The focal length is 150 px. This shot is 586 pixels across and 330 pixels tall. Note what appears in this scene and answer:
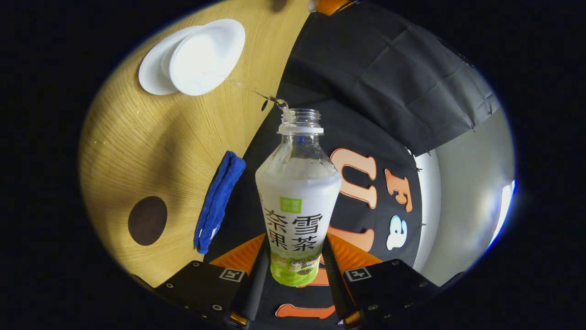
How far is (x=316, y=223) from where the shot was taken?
0.274 feet

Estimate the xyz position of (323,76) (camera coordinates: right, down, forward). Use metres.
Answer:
(0.166, -0.593, 0.666)

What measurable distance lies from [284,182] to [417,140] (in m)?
1.301

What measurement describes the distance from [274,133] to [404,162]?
0.931m

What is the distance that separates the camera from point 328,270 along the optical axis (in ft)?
0.252

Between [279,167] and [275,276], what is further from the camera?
[275,276]

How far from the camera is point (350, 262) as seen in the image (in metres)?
0.071

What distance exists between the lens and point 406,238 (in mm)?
619

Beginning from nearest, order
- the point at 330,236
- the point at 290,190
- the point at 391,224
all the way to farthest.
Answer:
the point at 290,190 → the point at 330,236 → the point at 391,224

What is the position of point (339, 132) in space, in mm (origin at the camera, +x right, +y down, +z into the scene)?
(222, -203, 682)

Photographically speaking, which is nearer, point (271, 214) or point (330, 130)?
point (271, 214)

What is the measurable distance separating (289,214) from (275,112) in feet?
2.143

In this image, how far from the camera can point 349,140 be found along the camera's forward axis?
2.261ft

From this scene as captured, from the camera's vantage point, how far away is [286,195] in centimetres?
7.2

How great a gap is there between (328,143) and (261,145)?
0.985 feet

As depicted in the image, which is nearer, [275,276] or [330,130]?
[275,276]

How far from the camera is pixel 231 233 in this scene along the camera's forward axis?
1.466ft

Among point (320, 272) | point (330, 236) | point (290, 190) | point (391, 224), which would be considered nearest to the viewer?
point (290, 190)

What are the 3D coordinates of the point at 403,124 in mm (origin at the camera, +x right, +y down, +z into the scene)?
(737, -341, 745)

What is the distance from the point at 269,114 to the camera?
2.044ft

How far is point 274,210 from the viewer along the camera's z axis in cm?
8.0

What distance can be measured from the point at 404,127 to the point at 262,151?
0.947m

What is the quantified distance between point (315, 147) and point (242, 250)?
3.87 inches
